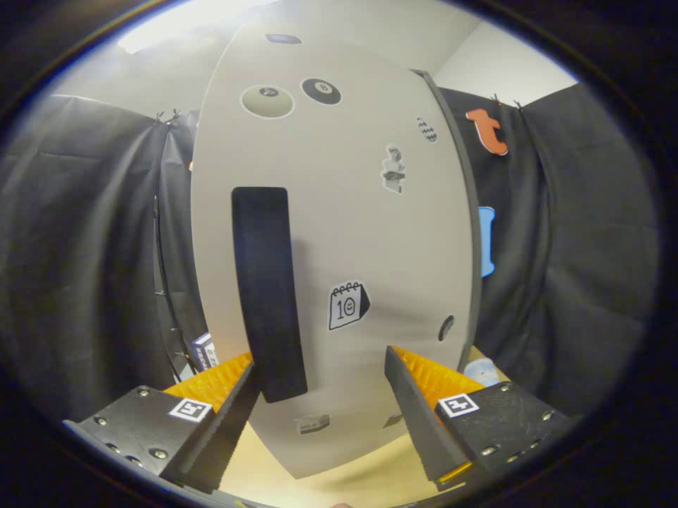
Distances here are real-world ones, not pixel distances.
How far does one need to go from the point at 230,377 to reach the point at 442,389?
107mm

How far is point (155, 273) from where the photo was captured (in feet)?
2.462

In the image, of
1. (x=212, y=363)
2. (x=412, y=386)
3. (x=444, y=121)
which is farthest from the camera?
(x=212, y=363)

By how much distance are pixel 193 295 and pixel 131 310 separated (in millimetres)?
305

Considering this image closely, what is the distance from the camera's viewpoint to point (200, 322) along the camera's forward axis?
31.34 inches

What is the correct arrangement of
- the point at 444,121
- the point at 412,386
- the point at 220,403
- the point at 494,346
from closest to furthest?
the point at 220,403, the point at 412,386, the point at 444,121, the point at 494,346

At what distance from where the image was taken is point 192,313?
0.791m

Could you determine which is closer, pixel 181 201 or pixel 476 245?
pixel 476 245

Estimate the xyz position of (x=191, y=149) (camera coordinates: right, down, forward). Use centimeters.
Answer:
(-63.7, -54.0, 76.4)

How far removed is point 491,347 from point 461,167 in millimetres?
1047

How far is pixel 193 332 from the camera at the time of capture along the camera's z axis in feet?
2.600

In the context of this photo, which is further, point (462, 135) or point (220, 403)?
point (462, 135)

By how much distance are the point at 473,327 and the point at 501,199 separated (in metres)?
0.770

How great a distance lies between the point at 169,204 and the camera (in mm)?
768

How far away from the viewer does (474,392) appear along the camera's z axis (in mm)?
69

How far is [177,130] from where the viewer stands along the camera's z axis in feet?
2.491

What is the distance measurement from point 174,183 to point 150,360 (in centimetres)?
89.6

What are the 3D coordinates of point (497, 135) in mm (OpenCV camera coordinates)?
(740, -634, 741)

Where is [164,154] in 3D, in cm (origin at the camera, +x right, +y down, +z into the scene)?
(-80.2, -55.4, 75.7)

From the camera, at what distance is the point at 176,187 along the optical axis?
770 millimetres

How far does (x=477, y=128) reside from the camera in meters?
0.745

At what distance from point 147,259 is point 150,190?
346 mm

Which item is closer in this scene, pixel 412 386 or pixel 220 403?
pixel 220 403
